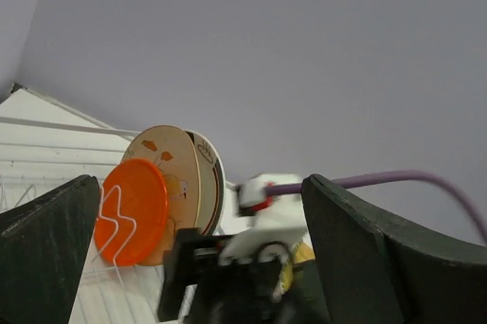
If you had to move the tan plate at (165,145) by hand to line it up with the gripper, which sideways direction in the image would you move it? Right
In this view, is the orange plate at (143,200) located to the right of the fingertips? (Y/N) N
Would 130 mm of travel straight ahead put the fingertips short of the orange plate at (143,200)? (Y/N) Y
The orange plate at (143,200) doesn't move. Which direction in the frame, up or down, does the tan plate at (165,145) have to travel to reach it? Down
